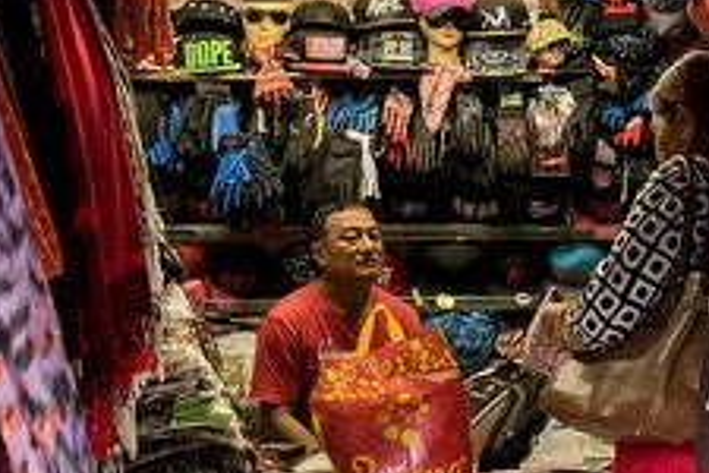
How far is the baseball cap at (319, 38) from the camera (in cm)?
528.1
